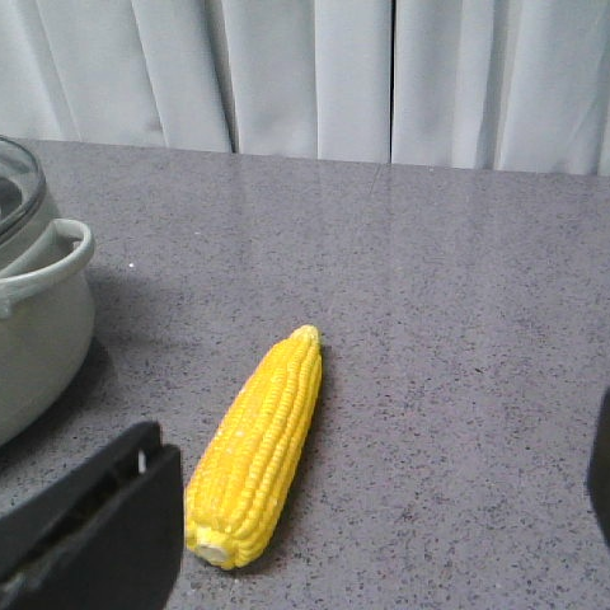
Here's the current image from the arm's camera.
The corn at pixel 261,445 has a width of 5.0 centimeters.
